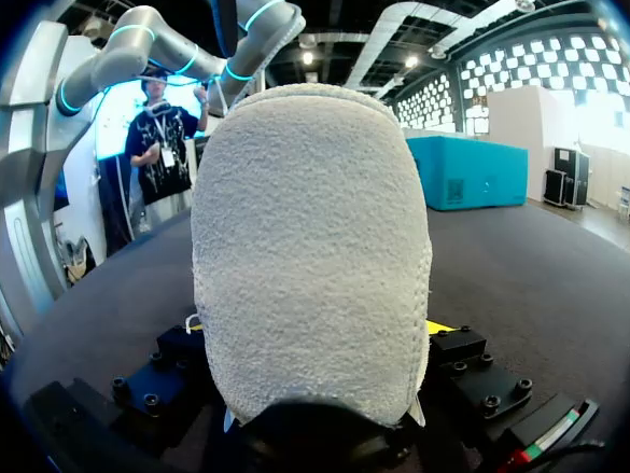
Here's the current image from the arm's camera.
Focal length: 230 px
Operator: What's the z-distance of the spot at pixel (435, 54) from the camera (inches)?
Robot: Maybe 146.0 in.
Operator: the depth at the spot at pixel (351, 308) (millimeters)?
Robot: Depth: 48 mm.
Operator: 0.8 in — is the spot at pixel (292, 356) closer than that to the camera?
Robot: no
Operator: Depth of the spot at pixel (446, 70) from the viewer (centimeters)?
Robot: That's 424.6 cm.
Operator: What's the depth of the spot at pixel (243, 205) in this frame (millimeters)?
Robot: Looks like 54 mm.
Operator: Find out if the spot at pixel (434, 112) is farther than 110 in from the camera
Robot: yes
